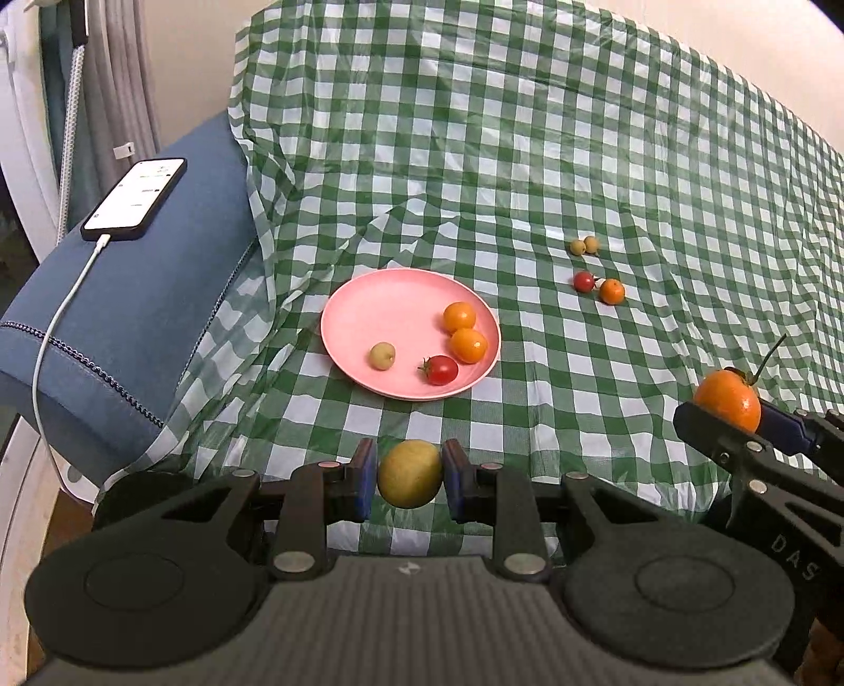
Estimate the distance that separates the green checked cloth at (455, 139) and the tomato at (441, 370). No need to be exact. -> Around 18 in
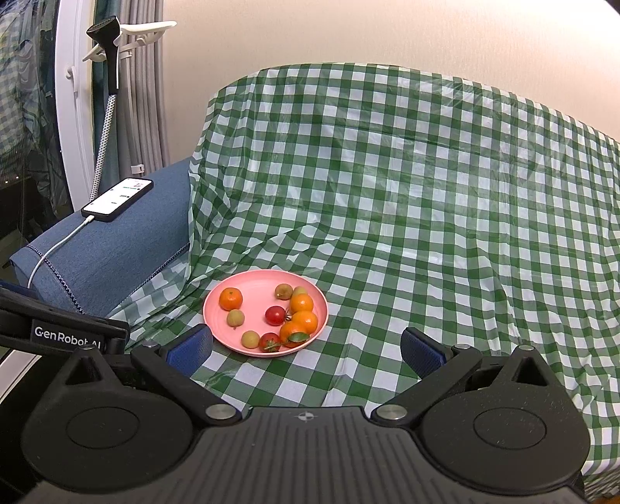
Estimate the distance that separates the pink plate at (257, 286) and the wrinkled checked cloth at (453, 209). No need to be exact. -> Around 20 in
